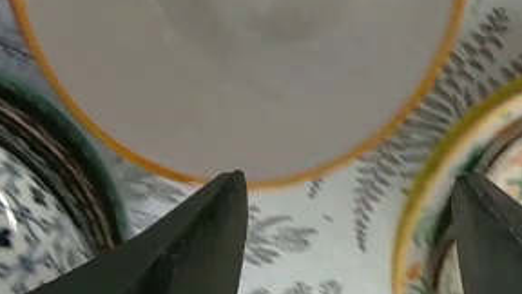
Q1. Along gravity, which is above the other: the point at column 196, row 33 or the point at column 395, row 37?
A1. Of the point at column 196, row 33 and the point at column 395, row 37, the point at column 395, row 37 is higher.

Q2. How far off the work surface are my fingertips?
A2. The fingertips are 99 mm off the work surface.

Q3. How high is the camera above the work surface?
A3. The lens's height over the work surface is 241 mm.

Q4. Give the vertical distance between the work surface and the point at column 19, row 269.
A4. Relative to the work surface, the height of the point at column 19, row 269 is 39 mm.

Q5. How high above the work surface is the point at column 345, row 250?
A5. Measured up from the work surface, the point at column 345, row 250 is at 0 mm.

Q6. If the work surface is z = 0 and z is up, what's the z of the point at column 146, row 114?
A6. Measured up from the work surface, the point at column 146, row 114 is at 49 mm.

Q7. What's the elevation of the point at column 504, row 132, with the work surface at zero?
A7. The point at column 504, row 132 is 59 mm above the work surface.

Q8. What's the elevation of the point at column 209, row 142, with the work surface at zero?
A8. Relative to the work surface, the height of the point at column 209, row 142 is 44 mm.

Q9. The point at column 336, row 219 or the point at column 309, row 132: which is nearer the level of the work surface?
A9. Of the point at column 336, row 219 and the point at column 309, row 132, the point at column 336, row 219 is lower.

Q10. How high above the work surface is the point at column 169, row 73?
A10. Relative to the work surface, the height of the point at column 169, row 73 is 32 mm.

